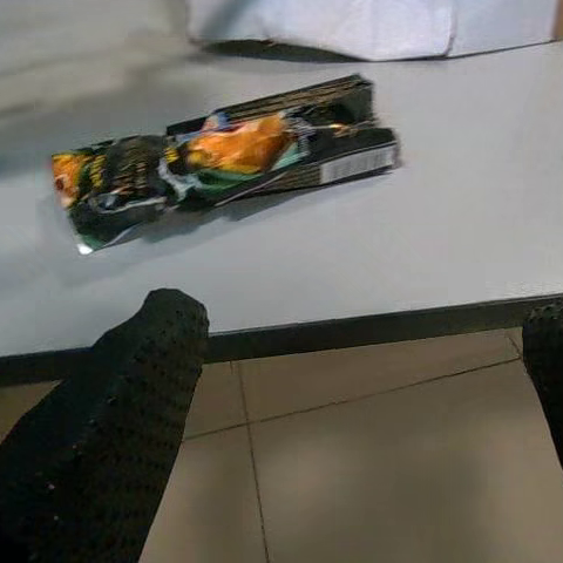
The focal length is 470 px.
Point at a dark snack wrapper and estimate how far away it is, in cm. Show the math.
Pixel: (316, 135)
Edge pixels: (63, 206), (377, 120)
Size in pixels = √((377 − 63)² + (206 − 120)²) = 326 px
Physical size ≈ 12.7 cm
Depth = focal length × physical size ÷ size in pixels = 470 × 12.7 ÷ 326 = 18.3 cm
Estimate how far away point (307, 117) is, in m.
0.176
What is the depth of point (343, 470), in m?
0.785
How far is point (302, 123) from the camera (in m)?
0.171
